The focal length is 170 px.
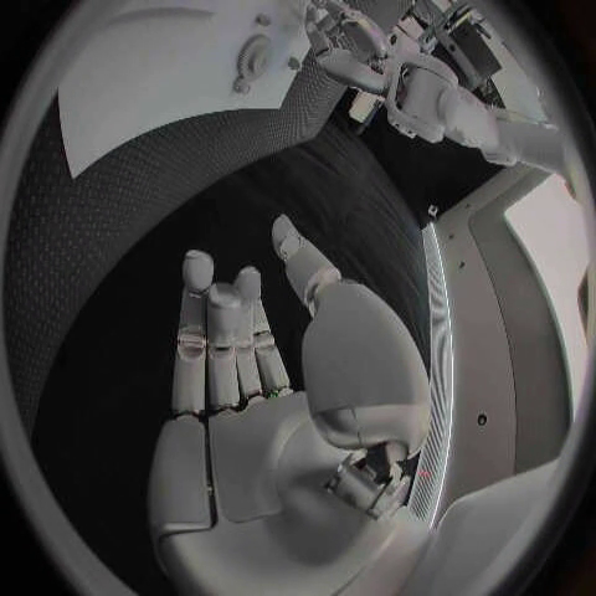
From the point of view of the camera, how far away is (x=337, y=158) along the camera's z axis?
1422mm

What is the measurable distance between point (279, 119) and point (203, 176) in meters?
0.232

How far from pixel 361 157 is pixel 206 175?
7.523 feet

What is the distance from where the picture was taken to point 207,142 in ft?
0.684

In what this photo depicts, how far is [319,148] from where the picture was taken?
1306 mm

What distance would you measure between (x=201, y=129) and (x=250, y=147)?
0.168 metres

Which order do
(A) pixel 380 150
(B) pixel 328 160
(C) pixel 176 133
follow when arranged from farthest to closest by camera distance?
(A) pixel 380 150
(B) pixel 328 160
(C) pixel 176 133

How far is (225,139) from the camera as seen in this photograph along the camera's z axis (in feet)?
0.782

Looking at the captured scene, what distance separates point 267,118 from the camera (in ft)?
0.944

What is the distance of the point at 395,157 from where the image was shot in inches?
82.37

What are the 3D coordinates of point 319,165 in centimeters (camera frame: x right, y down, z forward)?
(21.9, -87.3, 121.4)

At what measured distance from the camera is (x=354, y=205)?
132.9 centimetres

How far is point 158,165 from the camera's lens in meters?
0.154

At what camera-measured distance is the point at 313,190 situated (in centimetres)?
107.9

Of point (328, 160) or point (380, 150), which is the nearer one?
point (328, 160)

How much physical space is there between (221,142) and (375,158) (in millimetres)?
2891

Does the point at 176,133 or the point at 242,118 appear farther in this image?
the point at 242,118

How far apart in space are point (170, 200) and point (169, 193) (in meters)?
0.015

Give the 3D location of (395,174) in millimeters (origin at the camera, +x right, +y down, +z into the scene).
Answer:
(1768, -1706, 2281)

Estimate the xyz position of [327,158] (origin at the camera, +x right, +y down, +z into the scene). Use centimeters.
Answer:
(31.1, -102.3, 131.8)

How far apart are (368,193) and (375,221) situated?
313 mm

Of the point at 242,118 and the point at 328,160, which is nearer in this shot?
the point at 242,118

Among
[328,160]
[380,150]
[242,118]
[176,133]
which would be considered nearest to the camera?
[176,133]
